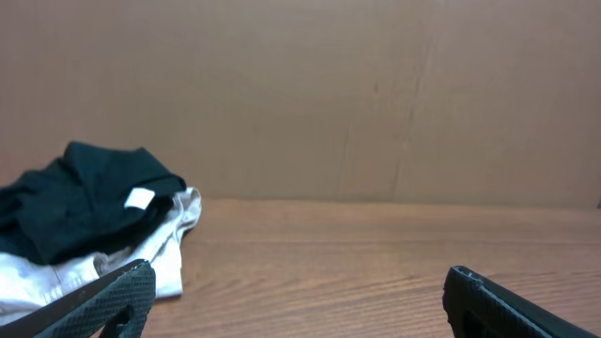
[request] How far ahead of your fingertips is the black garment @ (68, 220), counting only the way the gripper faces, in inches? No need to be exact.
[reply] 8 inches
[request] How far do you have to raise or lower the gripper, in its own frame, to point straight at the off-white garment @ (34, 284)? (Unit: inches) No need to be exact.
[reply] 6 inches down
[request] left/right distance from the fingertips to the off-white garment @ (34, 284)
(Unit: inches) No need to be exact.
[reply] 10 inches to the left
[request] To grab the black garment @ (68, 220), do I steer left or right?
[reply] left
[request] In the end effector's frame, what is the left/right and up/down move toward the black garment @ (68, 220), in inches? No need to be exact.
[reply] 10 inches to the left; 5 inches down
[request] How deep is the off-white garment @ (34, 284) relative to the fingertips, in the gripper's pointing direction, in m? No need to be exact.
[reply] 0.15 meters
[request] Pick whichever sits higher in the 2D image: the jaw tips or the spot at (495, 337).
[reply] the jaw tips
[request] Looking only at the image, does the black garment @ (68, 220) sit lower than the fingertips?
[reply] no
